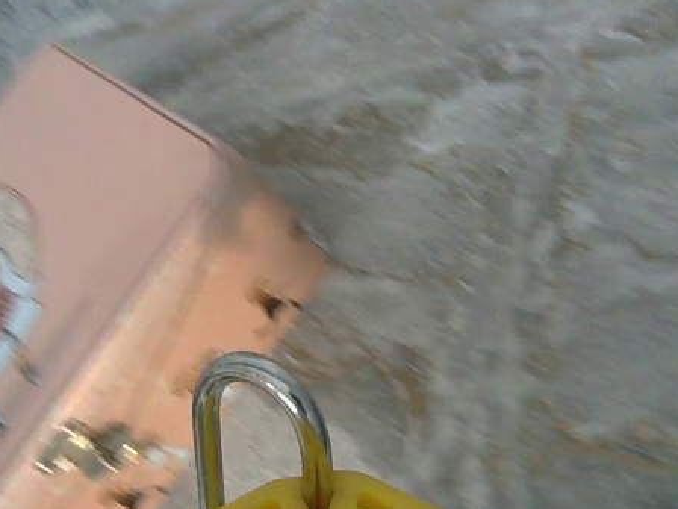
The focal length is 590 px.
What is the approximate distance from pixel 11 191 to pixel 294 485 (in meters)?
0.234

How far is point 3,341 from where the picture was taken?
8.81 inches

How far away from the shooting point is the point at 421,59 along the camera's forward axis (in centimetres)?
29.7

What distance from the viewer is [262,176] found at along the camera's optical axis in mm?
315

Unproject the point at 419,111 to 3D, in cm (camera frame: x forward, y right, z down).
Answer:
(28.5, 3.8, -6.7)

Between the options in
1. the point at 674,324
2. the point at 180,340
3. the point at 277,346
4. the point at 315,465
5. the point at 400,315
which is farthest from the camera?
the point at 277,346

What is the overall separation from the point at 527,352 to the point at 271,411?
11.1cm

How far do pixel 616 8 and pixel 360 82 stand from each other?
0.388 feet

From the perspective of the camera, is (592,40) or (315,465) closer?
(315,465)

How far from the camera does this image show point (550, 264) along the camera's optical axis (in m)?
0.229

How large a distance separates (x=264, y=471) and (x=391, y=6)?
0.243 m

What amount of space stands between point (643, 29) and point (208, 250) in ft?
0.648

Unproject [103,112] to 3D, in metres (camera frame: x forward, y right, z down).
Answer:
(0.249, -0.100, -0.060)

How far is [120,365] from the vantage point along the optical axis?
0.208m

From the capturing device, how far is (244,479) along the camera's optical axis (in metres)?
0.250

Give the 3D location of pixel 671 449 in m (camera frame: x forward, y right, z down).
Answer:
(0.188, 0.105, 0.062)

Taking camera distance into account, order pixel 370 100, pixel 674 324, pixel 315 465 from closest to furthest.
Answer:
pixel 315 465, pixel 674 324, pixel 370 100

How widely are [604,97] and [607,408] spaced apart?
12.5 centimetres

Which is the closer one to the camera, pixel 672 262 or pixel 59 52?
pixel 672 262

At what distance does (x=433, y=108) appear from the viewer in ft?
0.925

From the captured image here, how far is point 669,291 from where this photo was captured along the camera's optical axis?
20.7 cm

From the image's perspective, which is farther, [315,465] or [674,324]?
[674,324]

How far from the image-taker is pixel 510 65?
0.272 m
